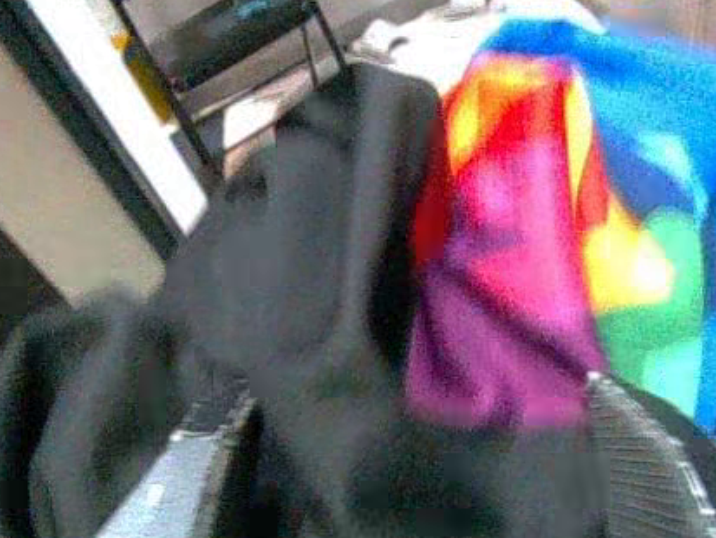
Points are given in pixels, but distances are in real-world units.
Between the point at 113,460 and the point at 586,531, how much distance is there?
0.222 ft

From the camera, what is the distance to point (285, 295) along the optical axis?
0.106 m

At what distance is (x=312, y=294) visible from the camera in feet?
0.346

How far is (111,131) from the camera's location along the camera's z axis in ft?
3.108

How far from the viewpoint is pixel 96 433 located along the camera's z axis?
10.5 cm

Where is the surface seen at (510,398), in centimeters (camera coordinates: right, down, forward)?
(2.3, 1.9, 10.5)

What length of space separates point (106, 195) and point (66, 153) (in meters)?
0.073

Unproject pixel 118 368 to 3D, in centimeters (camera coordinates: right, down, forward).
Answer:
(-3.9, 1.6, 11.3)

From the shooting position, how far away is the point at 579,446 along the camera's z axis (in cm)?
9.7

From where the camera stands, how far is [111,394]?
109 millimetres

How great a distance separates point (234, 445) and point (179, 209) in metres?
1.001

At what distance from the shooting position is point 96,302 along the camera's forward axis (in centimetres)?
13.0

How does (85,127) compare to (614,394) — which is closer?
(614,394)

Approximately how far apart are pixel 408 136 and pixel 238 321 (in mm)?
48

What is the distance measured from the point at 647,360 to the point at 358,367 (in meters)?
0.042

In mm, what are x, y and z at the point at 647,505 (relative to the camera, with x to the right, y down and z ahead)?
(34, 28, 82)

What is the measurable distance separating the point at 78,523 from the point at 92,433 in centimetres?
1.3

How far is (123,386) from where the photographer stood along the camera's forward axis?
111mm

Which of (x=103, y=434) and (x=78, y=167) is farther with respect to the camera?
(x=78, y=167)

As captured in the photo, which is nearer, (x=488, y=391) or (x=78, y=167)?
(x=488, y=391)

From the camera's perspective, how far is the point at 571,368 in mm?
105
